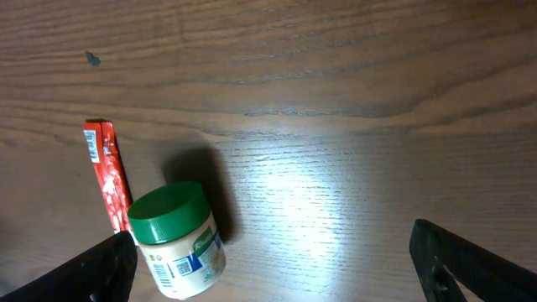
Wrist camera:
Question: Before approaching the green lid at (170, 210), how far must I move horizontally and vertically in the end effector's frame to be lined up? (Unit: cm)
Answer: Aligning the claw with the green lid at (170, 210) in the gripper frame takes 7.4 centimetres left and 6.0 centimetres down.

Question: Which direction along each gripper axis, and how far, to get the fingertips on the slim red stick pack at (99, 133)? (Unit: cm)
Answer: Move the gripper 16.5 centimetres left, 2.5 centimetres down and 17.6 centimetres forward.

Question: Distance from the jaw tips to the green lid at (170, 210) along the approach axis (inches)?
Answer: It's 3.9 inches.

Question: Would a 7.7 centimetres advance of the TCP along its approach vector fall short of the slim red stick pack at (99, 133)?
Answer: Yes

